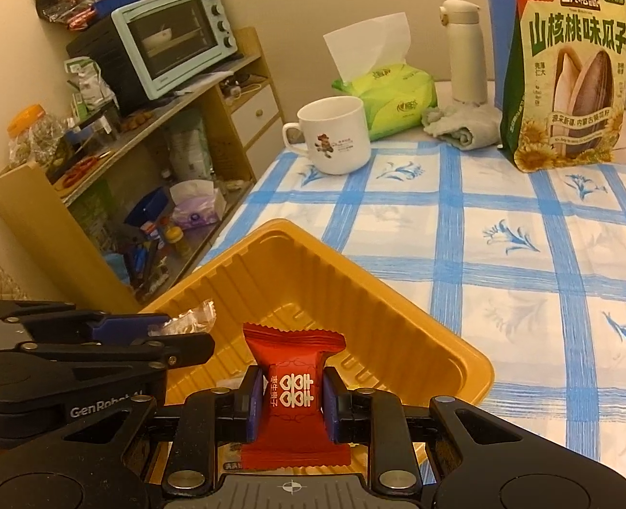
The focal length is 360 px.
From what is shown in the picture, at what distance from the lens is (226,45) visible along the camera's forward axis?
1043 millimetres

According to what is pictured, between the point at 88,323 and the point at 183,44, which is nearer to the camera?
the point at 88,323

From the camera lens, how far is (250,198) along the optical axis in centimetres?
46.8

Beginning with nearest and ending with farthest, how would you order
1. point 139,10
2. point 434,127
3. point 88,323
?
point 88,323 < point 434,127 < point 139,10

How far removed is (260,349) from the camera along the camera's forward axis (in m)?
0.138

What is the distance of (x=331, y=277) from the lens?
0.832 ft

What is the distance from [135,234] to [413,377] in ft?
2.986

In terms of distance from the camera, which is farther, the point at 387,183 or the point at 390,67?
the point at 390,67

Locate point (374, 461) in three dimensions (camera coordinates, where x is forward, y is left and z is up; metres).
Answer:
(0.061, -0.012, -0.039)

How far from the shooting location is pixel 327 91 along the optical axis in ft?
3.837

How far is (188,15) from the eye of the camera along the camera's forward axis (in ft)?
2.940

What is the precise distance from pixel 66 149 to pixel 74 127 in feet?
0.198

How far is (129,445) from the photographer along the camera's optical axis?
6.0cm

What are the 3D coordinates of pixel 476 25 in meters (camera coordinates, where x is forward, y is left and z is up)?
(0.461, -0.270, 0.380)

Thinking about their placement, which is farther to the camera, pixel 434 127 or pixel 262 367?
pixel 434 127

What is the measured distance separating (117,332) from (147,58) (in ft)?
2.895

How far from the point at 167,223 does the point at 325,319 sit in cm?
78.9

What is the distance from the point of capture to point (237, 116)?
1040mm

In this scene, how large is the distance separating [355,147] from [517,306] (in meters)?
0.263

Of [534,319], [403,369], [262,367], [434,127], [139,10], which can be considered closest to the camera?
[262,367]

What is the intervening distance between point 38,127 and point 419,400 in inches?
37.45

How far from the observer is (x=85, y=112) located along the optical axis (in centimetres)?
83.7

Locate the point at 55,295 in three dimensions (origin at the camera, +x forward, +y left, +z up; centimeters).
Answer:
(87.1, 76.5, -10.4)
